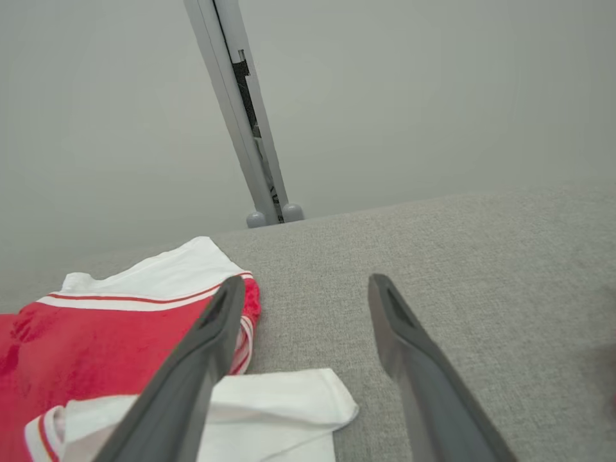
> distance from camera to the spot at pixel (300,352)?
Approx. 18.0cm
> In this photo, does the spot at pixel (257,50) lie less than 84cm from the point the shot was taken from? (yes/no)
Yes
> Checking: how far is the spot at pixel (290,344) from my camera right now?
Approx. 18.6cm
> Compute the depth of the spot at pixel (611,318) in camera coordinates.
Approx. 16.9cm
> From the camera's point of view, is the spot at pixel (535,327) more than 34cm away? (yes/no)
No
